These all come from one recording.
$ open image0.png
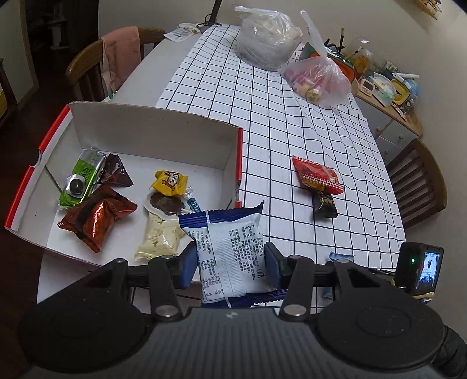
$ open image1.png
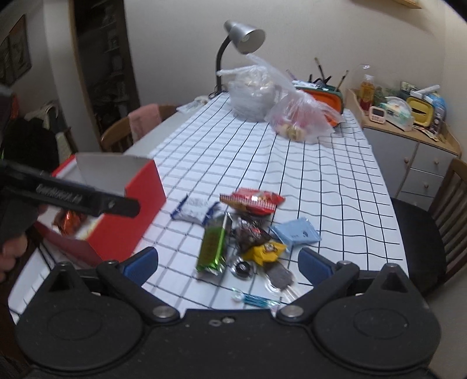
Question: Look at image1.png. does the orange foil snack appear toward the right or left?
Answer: Left.

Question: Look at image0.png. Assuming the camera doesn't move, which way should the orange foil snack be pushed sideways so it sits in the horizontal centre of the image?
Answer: Left.

